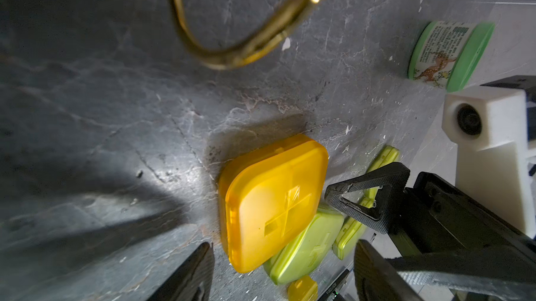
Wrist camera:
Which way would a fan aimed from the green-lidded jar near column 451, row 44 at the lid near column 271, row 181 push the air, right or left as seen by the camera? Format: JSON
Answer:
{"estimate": "left"}
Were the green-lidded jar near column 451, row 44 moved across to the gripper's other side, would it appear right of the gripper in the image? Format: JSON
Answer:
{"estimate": "no"}
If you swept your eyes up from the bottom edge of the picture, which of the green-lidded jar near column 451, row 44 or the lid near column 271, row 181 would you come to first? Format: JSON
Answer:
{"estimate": "the lid"}
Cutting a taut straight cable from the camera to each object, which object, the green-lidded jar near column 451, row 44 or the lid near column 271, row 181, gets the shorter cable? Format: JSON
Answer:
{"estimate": "the lid"}
